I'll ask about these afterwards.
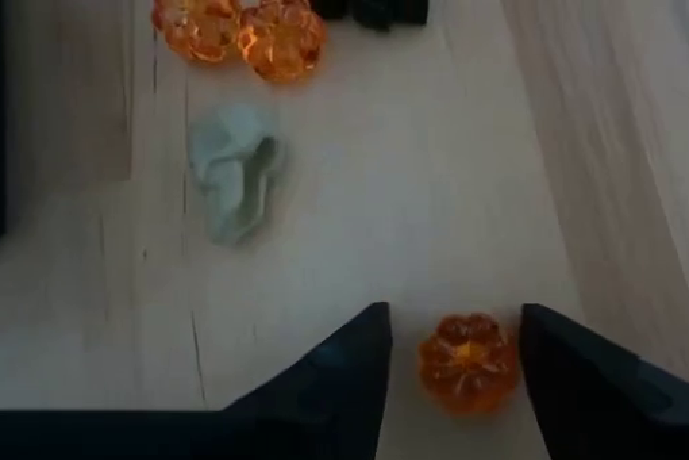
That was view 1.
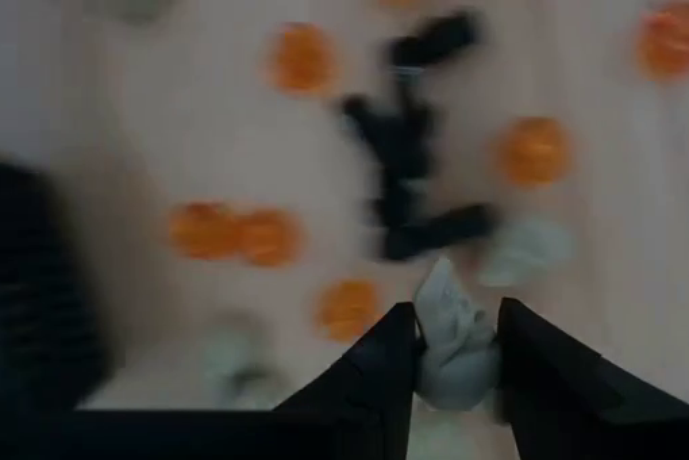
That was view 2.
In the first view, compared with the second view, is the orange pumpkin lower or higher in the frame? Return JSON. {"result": "lower"}
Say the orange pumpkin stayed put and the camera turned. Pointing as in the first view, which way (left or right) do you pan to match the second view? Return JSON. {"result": "right"}
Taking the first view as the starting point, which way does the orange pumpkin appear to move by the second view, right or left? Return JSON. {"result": "left"}
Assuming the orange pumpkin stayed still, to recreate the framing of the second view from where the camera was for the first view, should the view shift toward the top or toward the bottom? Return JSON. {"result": "toward the bottom"}
